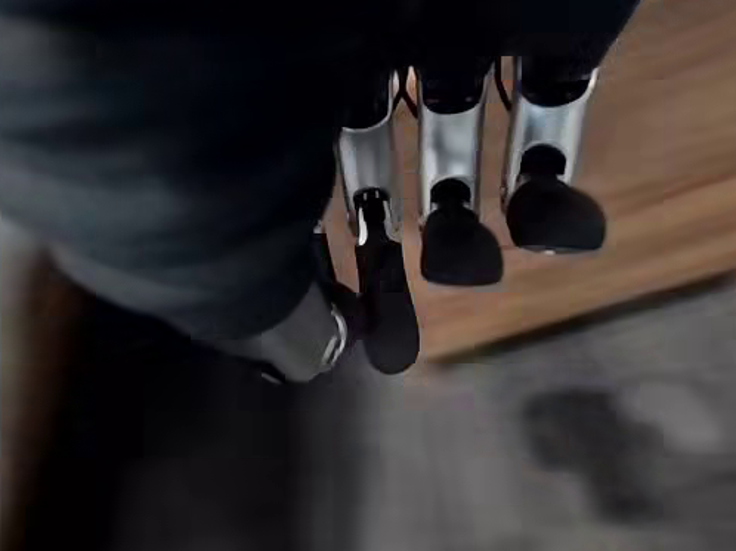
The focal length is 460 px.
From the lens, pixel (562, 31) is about 8 cm away.
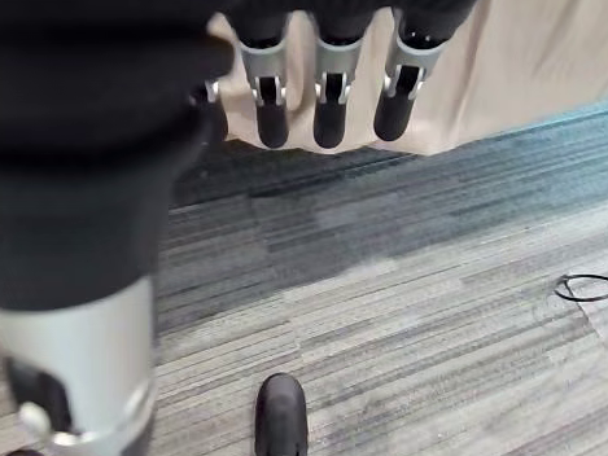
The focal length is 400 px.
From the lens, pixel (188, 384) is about 57 cm away.
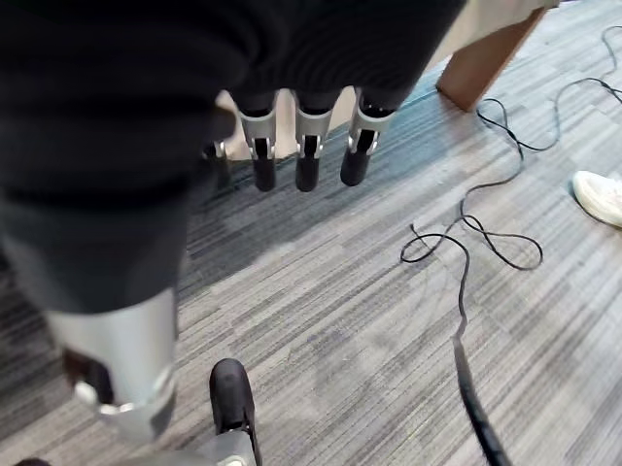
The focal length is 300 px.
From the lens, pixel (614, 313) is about 74 cm away.
